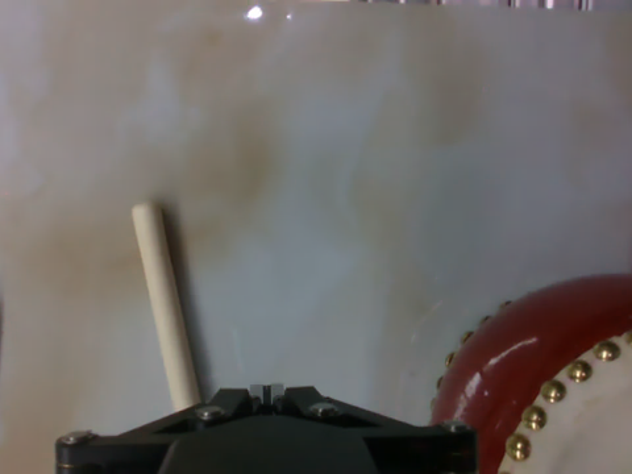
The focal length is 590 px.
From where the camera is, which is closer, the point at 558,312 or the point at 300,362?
the point at 558,312

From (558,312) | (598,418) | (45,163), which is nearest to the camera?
(598,418)

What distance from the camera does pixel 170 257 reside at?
0.324m

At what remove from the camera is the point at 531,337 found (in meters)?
0.275

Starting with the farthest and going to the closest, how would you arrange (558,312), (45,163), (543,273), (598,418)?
1. (543,273)
2. (45,163)
3. (558,312)
4. (598,418)

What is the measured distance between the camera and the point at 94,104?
315mm

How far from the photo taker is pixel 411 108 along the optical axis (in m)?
0.326

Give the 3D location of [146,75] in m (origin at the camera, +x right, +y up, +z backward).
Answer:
(-0.091, 0.087, -0.316)

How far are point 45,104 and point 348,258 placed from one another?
0.606 ft

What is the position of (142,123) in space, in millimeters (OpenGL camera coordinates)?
(-94, 62, -318)

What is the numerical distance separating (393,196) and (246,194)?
0.263ft

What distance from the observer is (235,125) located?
0.321m

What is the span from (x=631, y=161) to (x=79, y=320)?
31.4cm

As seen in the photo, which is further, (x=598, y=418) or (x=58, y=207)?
(x=58, y=207)

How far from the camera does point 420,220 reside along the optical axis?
1.085 ft

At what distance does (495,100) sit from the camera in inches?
12.95

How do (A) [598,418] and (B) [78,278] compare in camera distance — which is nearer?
(A) [598,418]

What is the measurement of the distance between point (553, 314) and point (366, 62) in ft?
0.520

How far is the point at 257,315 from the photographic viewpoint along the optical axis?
0.329 metres

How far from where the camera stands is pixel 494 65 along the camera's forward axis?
32.8cm

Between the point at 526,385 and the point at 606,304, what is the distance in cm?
5.2

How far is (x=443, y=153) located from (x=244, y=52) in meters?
0.121

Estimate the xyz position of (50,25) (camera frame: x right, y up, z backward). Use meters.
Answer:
(-0.142, 0.113, -0.311)
